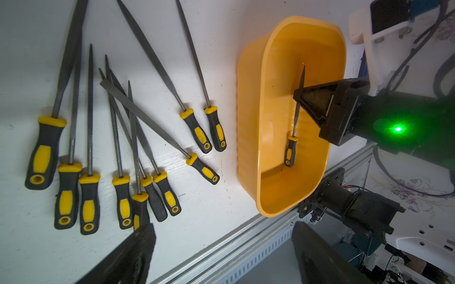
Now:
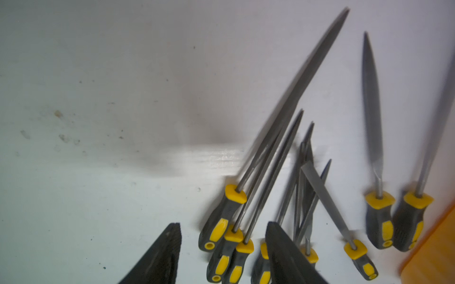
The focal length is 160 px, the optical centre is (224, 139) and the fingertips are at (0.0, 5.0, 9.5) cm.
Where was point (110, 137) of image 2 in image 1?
out of view
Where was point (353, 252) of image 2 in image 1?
[189, 160]
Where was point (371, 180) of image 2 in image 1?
[178, 102]
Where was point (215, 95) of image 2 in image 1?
out of view
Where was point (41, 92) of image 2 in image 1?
out of view
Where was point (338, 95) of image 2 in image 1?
[116, 33]
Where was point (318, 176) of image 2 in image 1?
[124, 94]
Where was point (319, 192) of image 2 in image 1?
[131, 108]
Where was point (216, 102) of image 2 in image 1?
out of view
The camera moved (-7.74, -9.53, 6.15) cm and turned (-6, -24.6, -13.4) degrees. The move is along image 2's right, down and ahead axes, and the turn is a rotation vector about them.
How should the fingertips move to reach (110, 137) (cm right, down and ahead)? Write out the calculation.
In image 1: out of view, so can't triangulate
Depth by eye ~ 10.1 cm
Right of the camera = (x - centre x) * depth / focal length = (110 - 224) * 10.1 / 160 = -7.2 cm
Down from the camera = (y - centre y) * depth / focal length = (137 - 139) * 10.1 / 160 = -0.1 cm
Offset = (right, down, depth) - fingertips = (-7.2, -0.1, 10.1) - (0.0, 5.0, 9.5) = (-7.2, -5.1, 0.6) cm
Between the fingers? no
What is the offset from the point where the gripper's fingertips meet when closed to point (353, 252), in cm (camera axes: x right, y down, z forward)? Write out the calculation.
In image 1: (189, 160)
Lens distortion: small
Corrected for the turn = (189, 160) rotated by (6, 24.6, 13.4) degrees = (256, 142)
Shift in y = 142 - 252 = -110 px
Pixels from centre = 142 - 139 = 3 px
Depth = (focal length * move down - pixels from centre * move ahead) / shift = (160 * (-9.53) - 3 * 6.15) / (-110) = (-1524.8 - 18.45) / (-110) = -1543.25 / (-110) = 14.0 cm
Right of the camera ~ 11.3 cm
Down from the camera ~ 9.3 cm
Offset = (right, down, depth) - fingertips = (11.3, 9.3, 14.0) - (0.0, 5.0, 9.5) = (11.3, 4.3, 4.5) cm
Between the fingers? no
